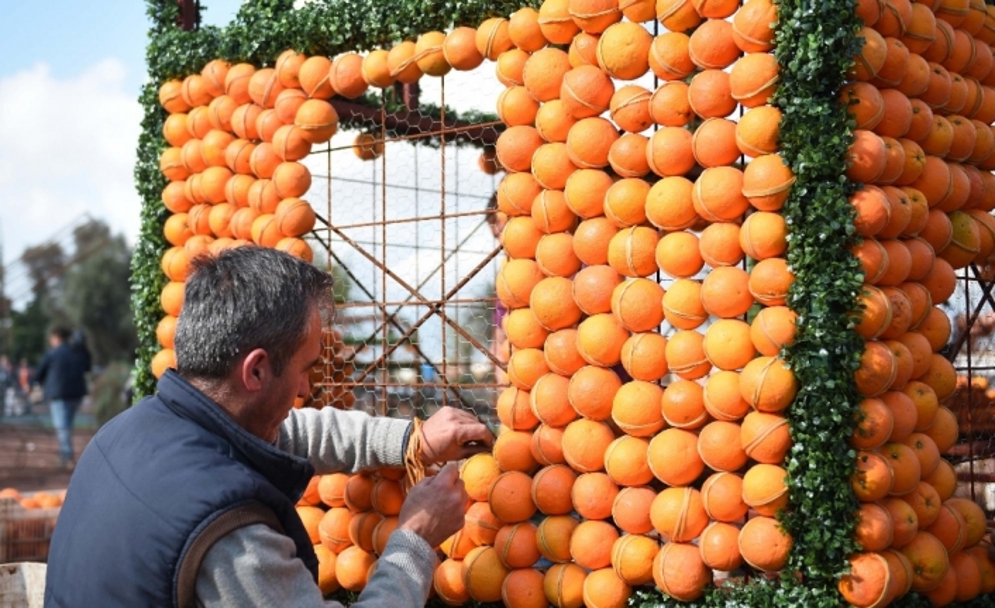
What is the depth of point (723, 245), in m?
3.77
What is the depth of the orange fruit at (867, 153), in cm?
360.0
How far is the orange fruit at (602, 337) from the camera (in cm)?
397.9
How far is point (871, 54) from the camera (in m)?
3.67
